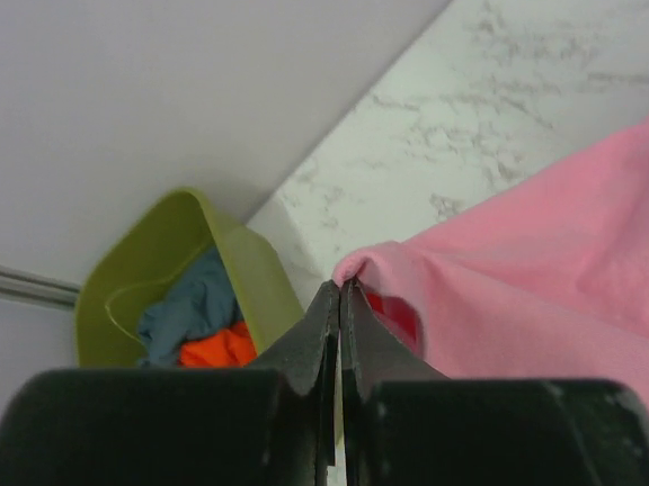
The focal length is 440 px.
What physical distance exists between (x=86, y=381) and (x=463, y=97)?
621 mm

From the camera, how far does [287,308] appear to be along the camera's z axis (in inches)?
22.55

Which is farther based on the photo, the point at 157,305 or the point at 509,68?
the point at 157,305

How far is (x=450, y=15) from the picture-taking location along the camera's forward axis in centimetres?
64.1

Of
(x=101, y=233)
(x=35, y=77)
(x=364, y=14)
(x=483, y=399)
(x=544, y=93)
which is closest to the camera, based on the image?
(x=483, y=399)

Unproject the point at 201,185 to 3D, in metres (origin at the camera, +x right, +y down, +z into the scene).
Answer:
(-0.183, -0.086, 0.664)

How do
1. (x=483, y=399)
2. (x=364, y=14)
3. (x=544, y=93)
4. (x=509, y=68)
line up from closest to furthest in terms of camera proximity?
(x=483, y=399)
(x=544, y=93)
(x=509, y=68)
(x=364, y=14)

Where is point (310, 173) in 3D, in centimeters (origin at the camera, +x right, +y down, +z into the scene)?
(-2.2, -11.0, 70.1)

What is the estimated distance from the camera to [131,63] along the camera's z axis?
507 mm

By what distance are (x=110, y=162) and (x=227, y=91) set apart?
6.88 inches

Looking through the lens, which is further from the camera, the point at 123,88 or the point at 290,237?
the point at 290,237

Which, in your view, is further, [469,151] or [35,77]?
[469,151]

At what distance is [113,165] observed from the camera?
1.902ft

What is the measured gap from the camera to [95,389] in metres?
0.034

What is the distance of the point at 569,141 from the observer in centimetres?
48.2

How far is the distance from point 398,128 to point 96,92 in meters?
0.386

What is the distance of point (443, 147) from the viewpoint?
0.576 m

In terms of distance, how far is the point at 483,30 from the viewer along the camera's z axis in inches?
23.49

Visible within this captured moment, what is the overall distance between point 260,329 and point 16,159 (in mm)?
349

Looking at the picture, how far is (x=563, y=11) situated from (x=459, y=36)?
137mm

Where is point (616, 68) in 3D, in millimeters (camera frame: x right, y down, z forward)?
(331, -199, 477)

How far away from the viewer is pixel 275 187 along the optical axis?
28.92 inches

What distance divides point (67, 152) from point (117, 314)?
255 millimetres
